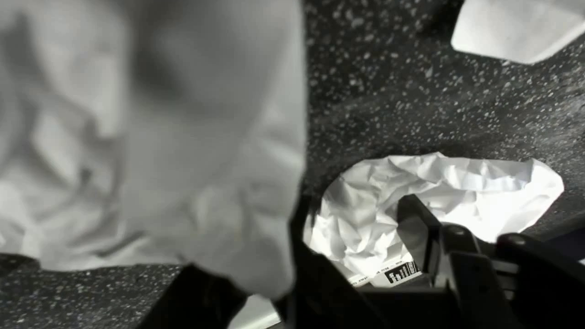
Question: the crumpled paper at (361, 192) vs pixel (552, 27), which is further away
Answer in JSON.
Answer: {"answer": "crumpled paper at (361, 192)"}

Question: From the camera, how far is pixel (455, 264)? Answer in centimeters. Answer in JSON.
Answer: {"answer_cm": 9.7}

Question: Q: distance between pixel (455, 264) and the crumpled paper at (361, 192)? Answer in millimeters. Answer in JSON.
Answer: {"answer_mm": 74}

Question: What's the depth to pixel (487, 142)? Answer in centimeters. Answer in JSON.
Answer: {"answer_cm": 18.7}

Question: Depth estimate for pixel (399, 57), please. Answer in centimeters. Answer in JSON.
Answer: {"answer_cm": 11.6}

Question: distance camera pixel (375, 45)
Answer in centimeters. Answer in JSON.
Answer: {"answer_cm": 10.9}

